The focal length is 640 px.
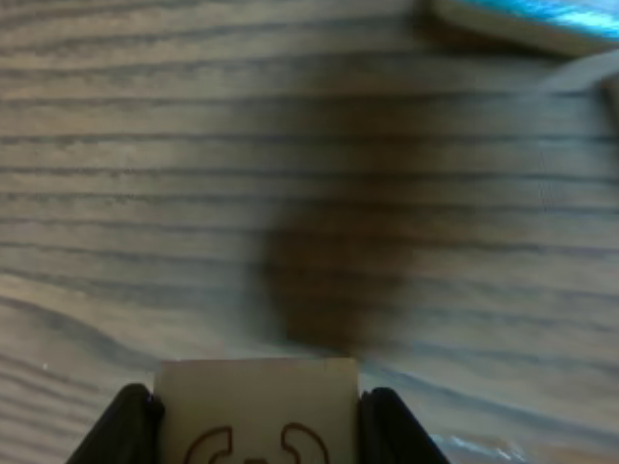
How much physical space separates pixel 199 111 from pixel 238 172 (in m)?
0.02

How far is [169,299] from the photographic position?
5.71 inches

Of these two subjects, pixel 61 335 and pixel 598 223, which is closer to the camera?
pixel 598 223

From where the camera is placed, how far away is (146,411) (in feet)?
0.28

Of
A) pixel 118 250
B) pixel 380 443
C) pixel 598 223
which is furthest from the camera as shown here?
pixel 118 250

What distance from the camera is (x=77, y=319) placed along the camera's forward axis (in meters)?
0.15

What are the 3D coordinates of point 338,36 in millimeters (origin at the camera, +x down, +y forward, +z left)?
(-40, 127, -6)

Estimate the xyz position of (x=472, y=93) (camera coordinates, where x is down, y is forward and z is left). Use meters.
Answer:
(-0.027, 0.124, -0.032)

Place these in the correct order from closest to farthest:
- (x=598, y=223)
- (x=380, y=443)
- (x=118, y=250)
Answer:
(x=380, y=443) < (x=598, y=223) < (x=118, y=250)

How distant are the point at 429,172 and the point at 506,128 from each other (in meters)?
0.02

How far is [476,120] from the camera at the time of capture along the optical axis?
0.12 meters

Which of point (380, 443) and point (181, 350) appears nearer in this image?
point (380, 443)

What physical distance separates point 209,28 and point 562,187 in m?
0.08

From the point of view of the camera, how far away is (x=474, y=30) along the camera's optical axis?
12.0cm

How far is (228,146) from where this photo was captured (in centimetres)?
13.6

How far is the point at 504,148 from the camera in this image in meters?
0.13

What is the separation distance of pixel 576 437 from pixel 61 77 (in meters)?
0.13

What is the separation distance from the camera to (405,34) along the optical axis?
4.90 inches

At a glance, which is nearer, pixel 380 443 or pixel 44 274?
pixel 380 443

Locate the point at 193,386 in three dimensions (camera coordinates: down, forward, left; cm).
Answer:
(2.1, 8.7, 1.6)

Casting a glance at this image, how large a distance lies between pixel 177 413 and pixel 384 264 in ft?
0.20

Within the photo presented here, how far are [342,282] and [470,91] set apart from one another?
4.7 centimetres

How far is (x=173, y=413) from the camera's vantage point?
0.281 ft
